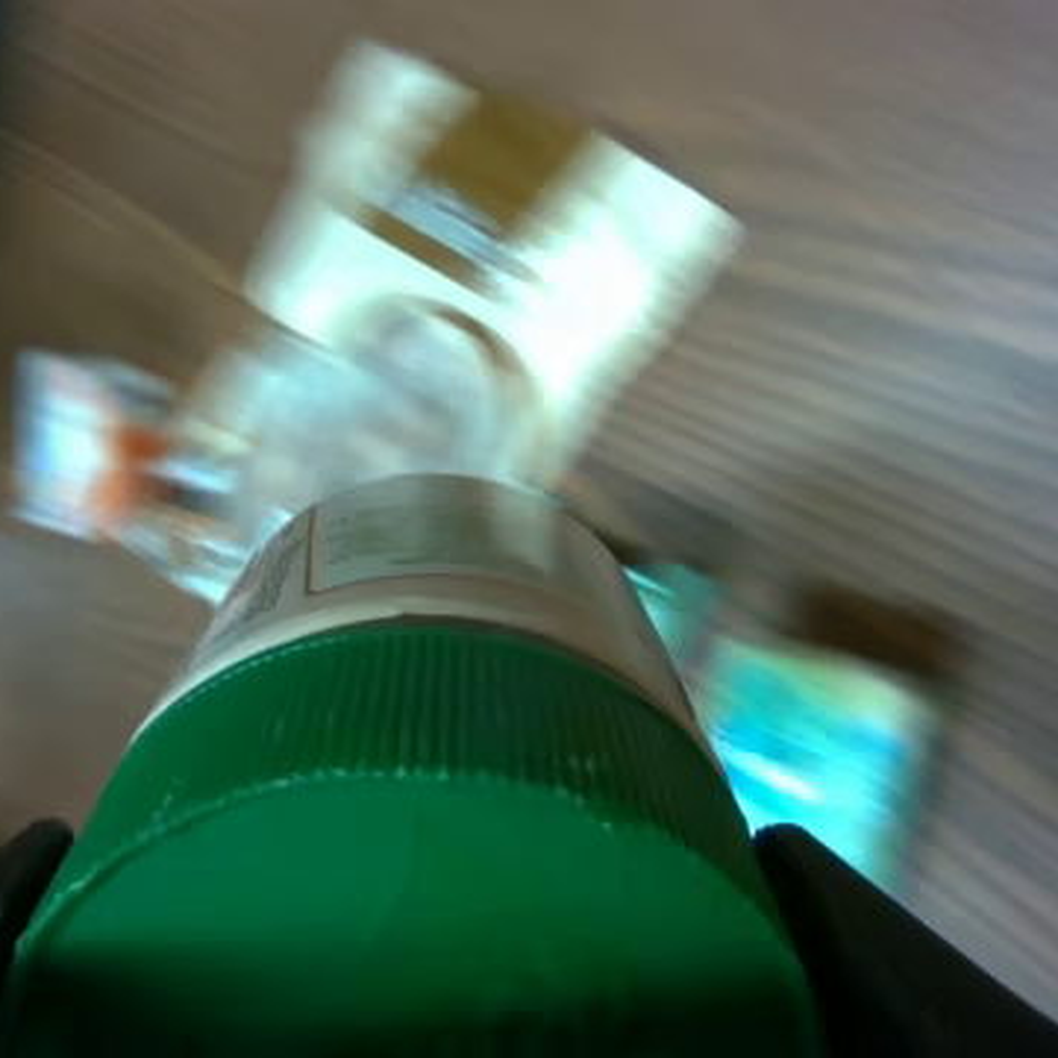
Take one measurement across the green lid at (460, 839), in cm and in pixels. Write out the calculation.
Real size ≈ 5.4 cm
Edge pixels: (80, 839), (745, 839)
Size in pixels = 745 - 80 = 665 px
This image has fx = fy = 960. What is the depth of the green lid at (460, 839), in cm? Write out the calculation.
Distance from the camera = focal length * real size / size in pixels = 960 * 5.4 / 665 = 7.8 cm
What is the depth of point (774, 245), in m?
0.29
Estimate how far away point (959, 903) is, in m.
0.26
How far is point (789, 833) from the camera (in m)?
0.09
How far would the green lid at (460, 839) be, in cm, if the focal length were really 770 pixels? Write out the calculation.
Distance from the camera = focal length * real size / size in pixels = 770 * 5.4 / 665 = 6.3 cm
